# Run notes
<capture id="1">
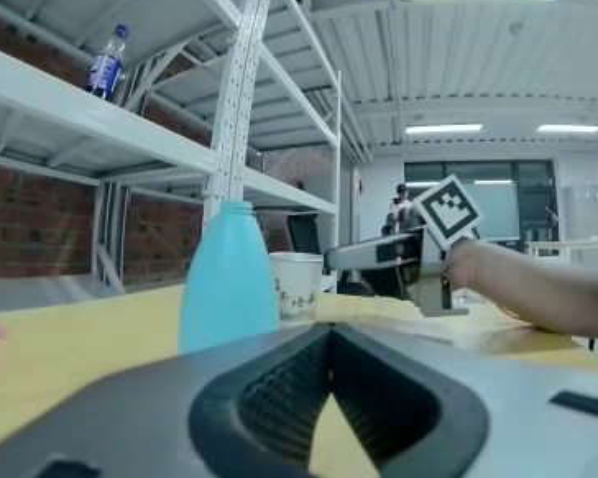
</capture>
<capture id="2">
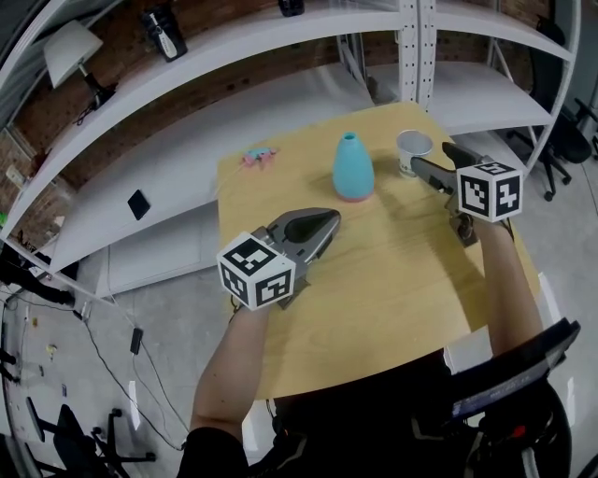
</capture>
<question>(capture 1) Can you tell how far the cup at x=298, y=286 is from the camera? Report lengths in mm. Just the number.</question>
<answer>307</answer>
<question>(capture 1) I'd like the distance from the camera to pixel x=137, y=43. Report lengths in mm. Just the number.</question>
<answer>607</answer>
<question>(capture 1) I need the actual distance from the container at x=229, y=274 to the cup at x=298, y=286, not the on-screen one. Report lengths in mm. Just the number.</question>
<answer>141</answer>
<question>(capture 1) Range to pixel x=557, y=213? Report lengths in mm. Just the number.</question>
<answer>3331</answer>
